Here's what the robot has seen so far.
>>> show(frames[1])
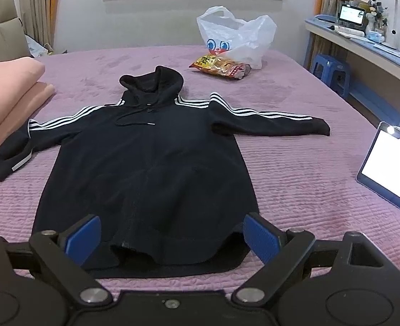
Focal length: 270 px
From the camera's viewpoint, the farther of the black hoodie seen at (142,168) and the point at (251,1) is the point at (251,1).
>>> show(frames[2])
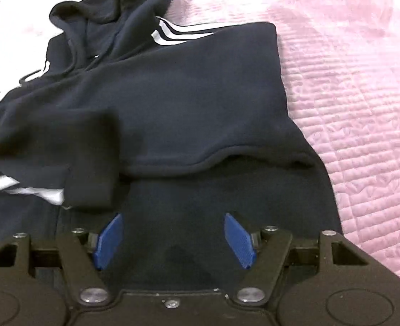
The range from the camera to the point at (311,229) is 0.188 m.
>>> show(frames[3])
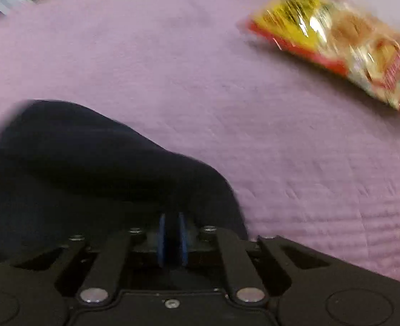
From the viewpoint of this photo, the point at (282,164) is 0.213 m away.
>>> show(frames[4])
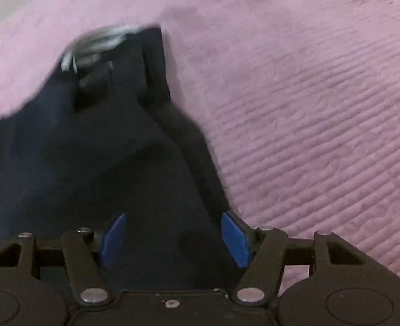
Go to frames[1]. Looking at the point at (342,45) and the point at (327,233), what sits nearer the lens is the point at (327,233).
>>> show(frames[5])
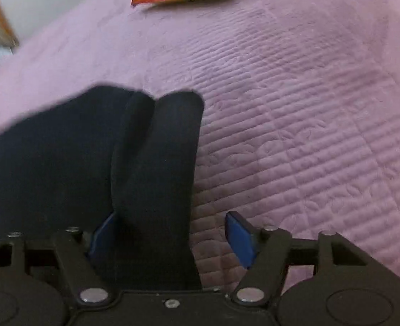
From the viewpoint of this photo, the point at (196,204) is 0.214 m away.
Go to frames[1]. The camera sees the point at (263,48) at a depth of 1.270 m.
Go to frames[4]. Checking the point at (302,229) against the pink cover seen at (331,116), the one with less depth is the point at (302,229).
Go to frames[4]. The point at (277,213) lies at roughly 0.215 m from the camera.
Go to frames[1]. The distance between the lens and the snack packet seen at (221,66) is 1.165 m.
